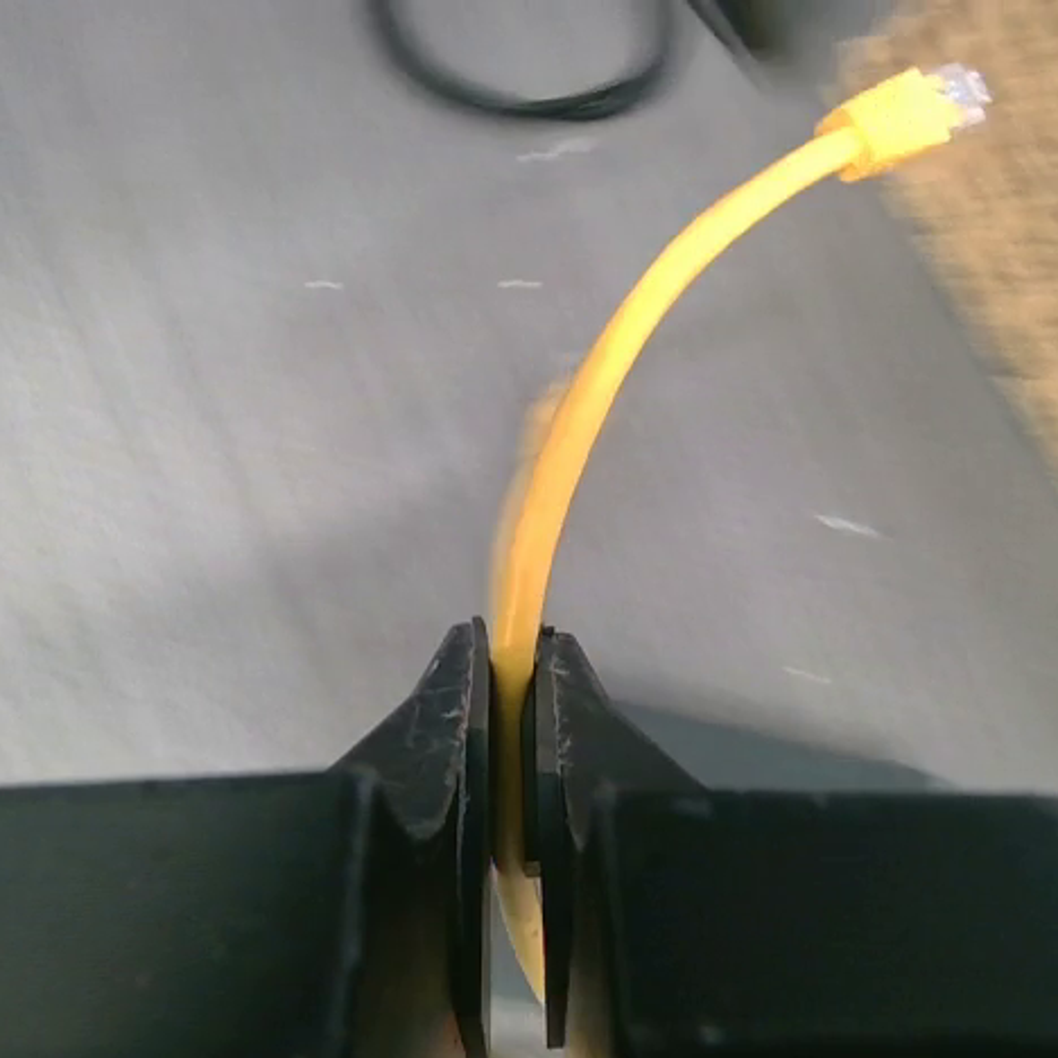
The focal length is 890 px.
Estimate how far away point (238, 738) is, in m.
0.288
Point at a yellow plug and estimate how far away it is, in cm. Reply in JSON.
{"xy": [907, 114], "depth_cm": 13.6}
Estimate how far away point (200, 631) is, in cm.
29.0
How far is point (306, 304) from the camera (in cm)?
31.4
